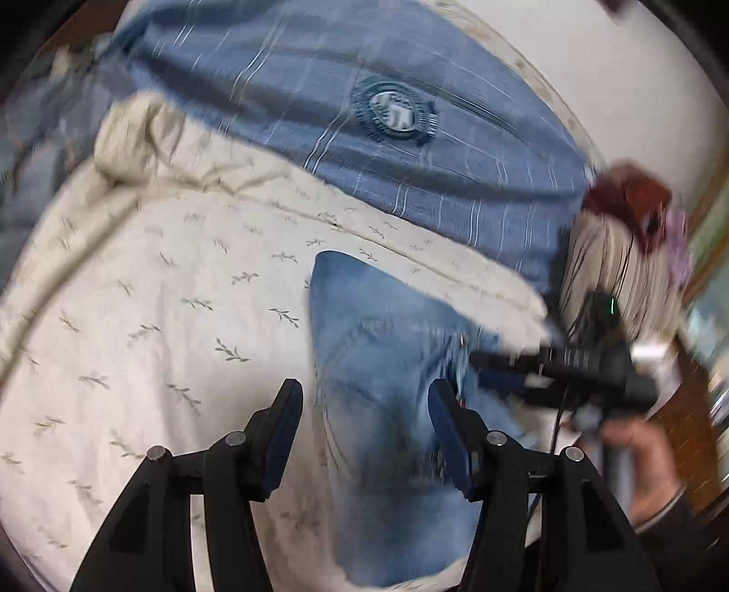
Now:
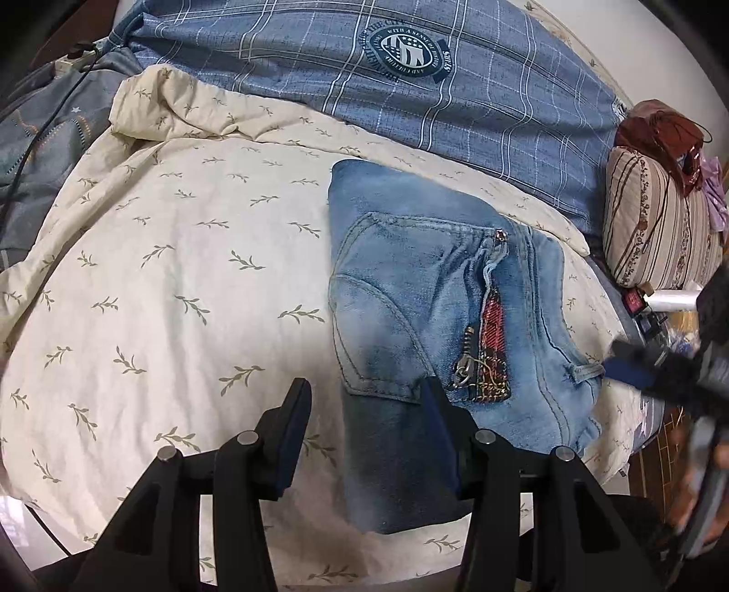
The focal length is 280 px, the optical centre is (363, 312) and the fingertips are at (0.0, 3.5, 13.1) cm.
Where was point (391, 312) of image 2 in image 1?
[381, 417]
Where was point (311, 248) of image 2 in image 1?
[292, 340]
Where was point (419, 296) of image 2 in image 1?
[404, 399]
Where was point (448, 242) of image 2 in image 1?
[426, 347]
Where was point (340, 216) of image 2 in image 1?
[328, 319]
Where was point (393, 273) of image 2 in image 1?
[381, 379]
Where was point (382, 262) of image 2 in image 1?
[371, 369]
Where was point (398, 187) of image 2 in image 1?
[381, 291]
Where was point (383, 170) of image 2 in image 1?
[366, 269]
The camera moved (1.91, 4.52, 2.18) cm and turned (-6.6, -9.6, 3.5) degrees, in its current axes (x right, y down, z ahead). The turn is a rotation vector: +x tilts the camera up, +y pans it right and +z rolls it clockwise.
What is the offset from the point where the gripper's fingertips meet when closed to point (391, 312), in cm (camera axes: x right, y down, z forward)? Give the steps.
In image 1: (381, 417)
Lens distortion: too large to triangulate
Estimated depth ≈ 12.9 cm
Right of the camera = (x - centre x) · depth / focal length = (391 - 363) · 12.9 / 280 = 1.3 cm
Down from the camera = (y - centre y) · depth / focal length = (312 - 312) · 12.9 / 280 = 0.0 cm
Offset = (right, down, depth) - fingertips = (1.3, 0.0, 12.9) - (0.0, 3.5, 13.1) = (1.3, -3.5, -0.2) cm
Would the fingertips close on that exact spot? no
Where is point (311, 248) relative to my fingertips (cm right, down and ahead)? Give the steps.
In image 1: (292, 340)
Lens distortion: small
Without the rotation = (292, 340) rotated by (6.6, 9.6, -3.5) degrees = (341, 310)
Shift in y = 310 - 248 = 62 px
Pixels from centre = 310 - 312 = -2 px
Depth = (focal length · move down - pixels from centre · move ahead) / shift = (280 · 4.52 - (-2) · 2.18) / 62 = (1265.6 - (-4.36)) / 62 = 1269.96 / 62 = 20.5 cm
Right of the camera ≈ -3.9 cm
Down from the camera ≈ -4.9 cm
Offset = (right, down, depth) - fingertips = (-3.9, -4.9, 20.5) - (0.0, 3.5, 13.1) = (-3.9, -8.4, 7.4) cm
Would the fingertips close on that exact spot? no
